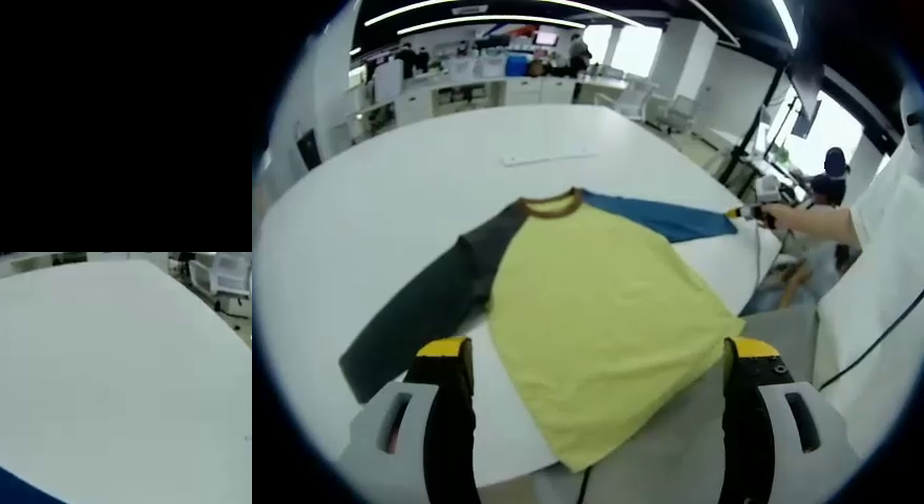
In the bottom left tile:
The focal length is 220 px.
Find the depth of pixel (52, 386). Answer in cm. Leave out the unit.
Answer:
20.4
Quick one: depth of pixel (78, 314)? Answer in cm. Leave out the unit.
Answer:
35.1
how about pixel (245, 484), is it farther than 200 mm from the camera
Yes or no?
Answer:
no
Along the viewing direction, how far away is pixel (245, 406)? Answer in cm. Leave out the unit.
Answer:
18.8
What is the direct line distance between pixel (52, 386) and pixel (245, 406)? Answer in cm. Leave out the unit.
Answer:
18.8
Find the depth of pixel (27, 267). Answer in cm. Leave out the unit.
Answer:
230.2
